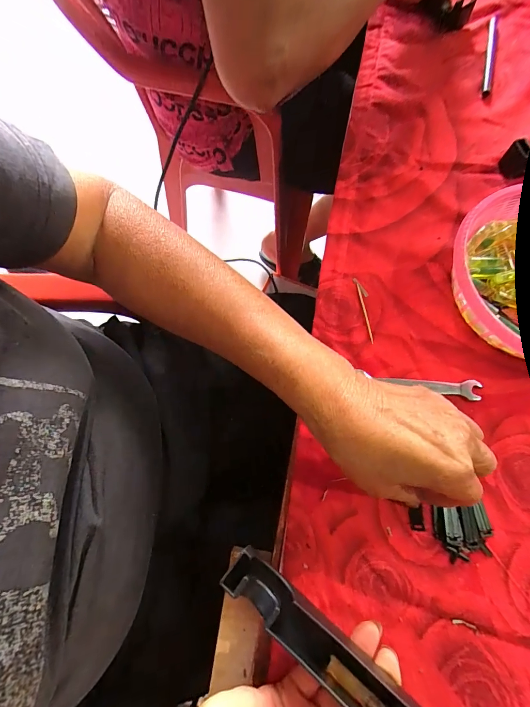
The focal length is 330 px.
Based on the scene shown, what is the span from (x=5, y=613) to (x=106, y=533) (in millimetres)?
62

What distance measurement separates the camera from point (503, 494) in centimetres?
27.0

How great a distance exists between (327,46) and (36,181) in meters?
0.305

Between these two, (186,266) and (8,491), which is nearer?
(8,491)

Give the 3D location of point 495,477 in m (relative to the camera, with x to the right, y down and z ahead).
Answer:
(0.190, 0.102, 0.274)

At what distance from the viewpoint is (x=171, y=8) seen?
39.9cm

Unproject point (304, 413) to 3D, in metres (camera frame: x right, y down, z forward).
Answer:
(0.025, 0.039, 0.215)

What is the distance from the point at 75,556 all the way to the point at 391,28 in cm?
65.5

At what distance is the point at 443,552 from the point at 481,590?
0.034m

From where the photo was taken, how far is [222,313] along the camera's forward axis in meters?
0.224

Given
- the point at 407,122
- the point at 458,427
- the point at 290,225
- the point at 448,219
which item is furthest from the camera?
the point at 290,225

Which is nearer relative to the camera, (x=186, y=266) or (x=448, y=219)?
(x=186, y=266)

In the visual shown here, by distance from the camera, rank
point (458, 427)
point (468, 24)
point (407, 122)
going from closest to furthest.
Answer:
point (458, 427) < point (407, 122) < point (468, 24)

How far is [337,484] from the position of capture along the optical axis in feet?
0.895

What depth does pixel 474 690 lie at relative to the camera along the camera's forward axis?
0.764ft

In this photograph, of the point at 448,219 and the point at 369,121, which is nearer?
the point at 448,219

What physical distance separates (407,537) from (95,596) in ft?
0.737

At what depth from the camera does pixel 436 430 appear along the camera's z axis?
206 millimetres

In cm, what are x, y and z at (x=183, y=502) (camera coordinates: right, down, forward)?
(-8.1, 14.7, 33.0)

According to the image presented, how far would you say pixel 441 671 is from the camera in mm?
237

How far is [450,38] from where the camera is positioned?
441 mm

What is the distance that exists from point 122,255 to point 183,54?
0.364 metres

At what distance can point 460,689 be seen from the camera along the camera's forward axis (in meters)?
0.234
